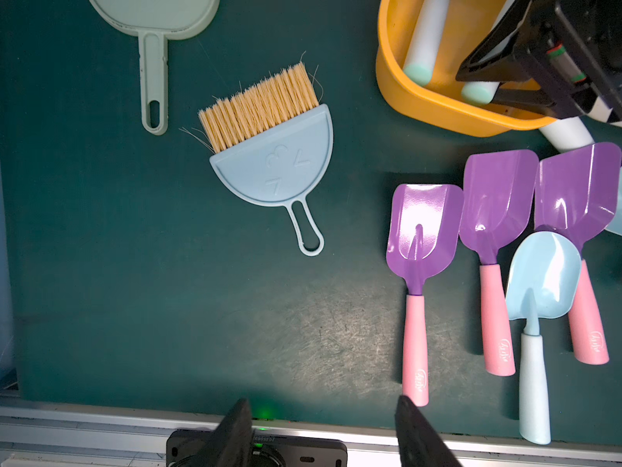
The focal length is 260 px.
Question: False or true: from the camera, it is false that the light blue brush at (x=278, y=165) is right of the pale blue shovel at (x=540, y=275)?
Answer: true

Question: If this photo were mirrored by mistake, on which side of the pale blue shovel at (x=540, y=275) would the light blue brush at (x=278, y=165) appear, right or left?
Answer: right

